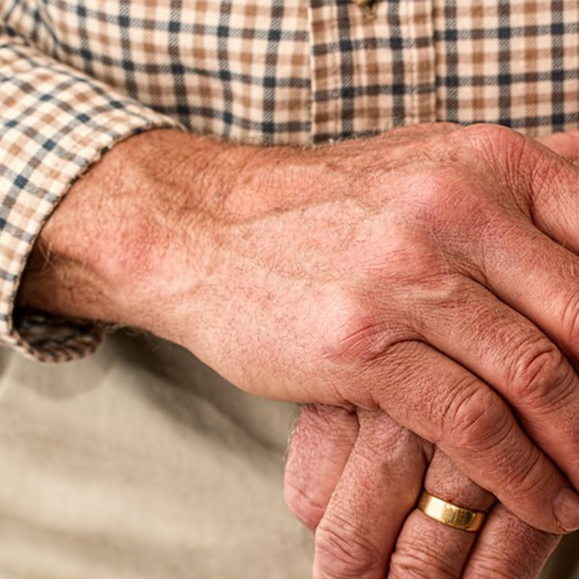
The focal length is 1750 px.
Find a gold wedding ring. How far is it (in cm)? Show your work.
Pixel: (450, 512)
Endpoints: (418, 500), (482, 524)
Span in pixels = sqrt((482 - 418)^2 + (524 - 500)^2) = 68 px
Real span: about 2.2 cm
Depth = focal length * real span / span in pixels = 1750 * 2.2 / 68 = 56.6 cm
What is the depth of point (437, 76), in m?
0.61
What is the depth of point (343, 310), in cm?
53.1
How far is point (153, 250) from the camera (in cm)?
57.3
